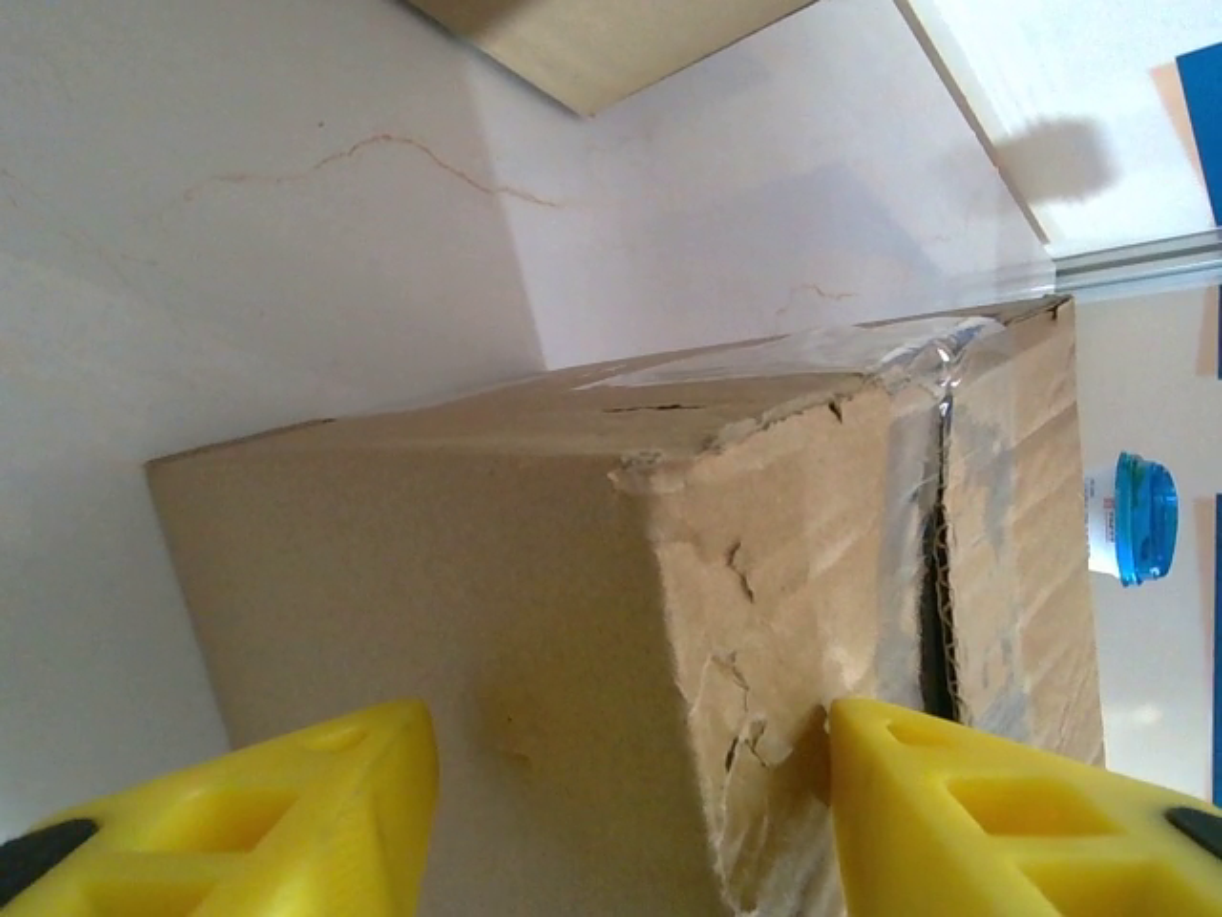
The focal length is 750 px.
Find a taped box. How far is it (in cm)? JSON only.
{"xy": [631, 568], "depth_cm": 7.2}
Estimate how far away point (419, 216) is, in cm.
23.0
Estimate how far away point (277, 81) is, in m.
0.20
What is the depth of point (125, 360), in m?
0.17
